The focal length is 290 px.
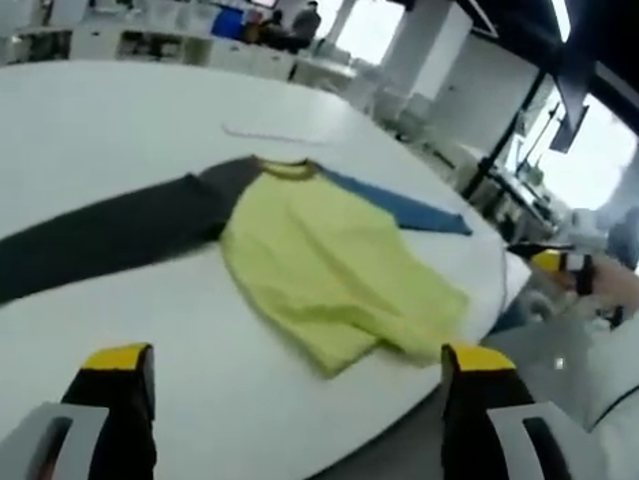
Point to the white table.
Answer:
(25, 164)

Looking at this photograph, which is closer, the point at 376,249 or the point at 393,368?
the point at 393,368

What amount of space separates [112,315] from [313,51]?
4010 mm

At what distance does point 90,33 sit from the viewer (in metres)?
1.165

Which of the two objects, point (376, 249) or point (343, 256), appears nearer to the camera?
point (343, 256)

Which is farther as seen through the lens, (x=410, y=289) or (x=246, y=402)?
(x=410, y=289)

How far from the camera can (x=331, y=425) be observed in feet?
0.732

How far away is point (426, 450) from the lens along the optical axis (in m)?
0.250

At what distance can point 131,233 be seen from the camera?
10.77 inches

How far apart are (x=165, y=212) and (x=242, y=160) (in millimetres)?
198

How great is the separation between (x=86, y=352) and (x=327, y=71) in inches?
126.99

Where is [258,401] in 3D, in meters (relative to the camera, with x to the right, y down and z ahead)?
(-0.049, 0.138, 0.215)

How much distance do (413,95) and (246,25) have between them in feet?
8.266

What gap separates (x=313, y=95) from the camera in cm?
113.0

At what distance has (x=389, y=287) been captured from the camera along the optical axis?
0.385m

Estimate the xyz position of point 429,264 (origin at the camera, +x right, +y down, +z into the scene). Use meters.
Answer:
(0.198, 0.045, 0.494)

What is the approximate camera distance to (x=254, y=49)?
201.8 cm

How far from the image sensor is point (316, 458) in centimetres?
19.4
